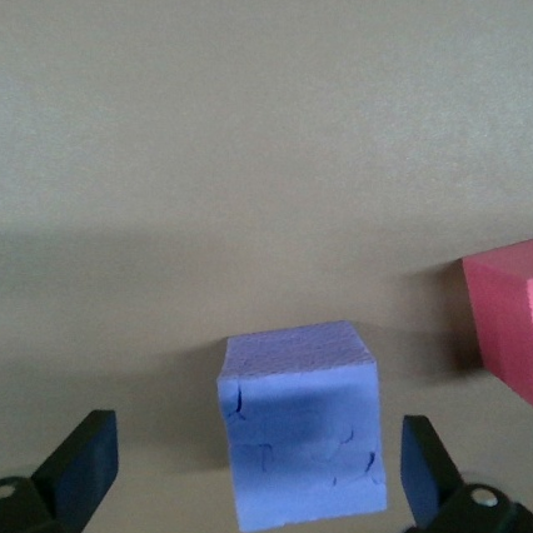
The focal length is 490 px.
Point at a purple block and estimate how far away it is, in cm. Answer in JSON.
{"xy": [295, 388], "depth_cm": 17.7}
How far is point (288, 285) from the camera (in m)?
0.231
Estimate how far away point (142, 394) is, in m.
0.234
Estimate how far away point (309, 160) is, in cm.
22.4
